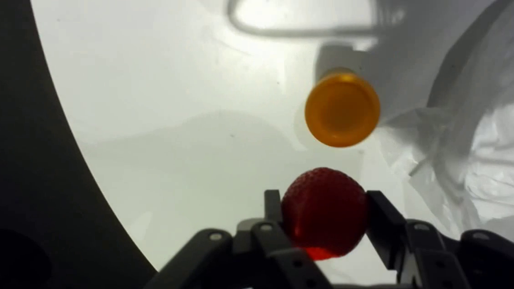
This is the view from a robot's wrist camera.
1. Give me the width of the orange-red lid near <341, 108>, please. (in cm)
The real-world width of the orange-red lid near <341, 108> is close to 5.0 centimeters.
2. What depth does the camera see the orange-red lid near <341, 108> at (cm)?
The z-distance from the camera to the orange-red lid near <341, 108> is 22.4 centimeters.
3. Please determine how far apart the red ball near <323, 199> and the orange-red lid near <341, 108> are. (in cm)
Straight-line distance, the red ball near <323, 199> to the orange-red lid near <341, 108>: 10.0 centimeters.
